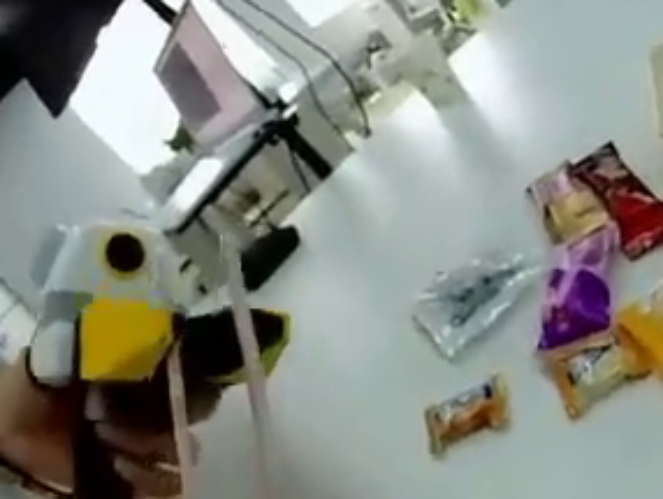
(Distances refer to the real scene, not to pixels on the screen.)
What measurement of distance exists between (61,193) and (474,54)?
3.99 metres

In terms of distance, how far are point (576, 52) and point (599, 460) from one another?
43.7cm

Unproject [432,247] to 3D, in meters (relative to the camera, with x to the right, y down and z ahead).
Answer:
(0.078, -0.002, 0.372)

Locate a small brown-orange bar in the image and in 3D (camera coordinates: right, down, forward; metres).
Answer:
(467,414), at (0.066, 0.075, 0.216)

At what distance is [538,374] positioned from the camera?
0.22 metres

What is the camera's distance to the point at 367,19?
4.60m

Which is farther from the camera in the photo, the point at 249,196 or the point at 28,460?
the point at 249,196

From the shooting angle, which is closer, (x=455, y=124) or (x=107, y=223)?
(x=107, y=223)

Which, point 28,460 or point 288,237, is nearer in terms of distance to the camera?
point 28,460

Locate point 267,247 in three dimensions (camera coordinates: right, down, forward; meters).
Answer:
(-0.074, -0.003, 0.572)

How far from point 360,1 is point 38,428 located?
5054 millimetres

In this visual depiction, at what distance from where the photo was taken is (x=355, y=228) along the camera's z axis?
1.649 feet

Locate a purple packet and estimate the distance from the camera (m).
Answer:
(571, 286), 0.215 m

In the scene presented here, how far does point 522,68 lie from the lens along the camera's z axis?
51.5 centimetres

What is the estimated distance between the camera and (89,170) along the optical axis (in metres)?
3.81

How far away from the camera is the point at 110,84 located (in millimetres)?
3813

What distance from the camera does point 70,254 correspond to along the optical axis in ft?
0.76

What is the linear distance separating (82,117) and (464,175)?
4196mm

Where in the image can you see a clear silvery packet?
[476,298]

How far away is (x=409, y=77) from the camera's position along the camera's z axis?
610mm
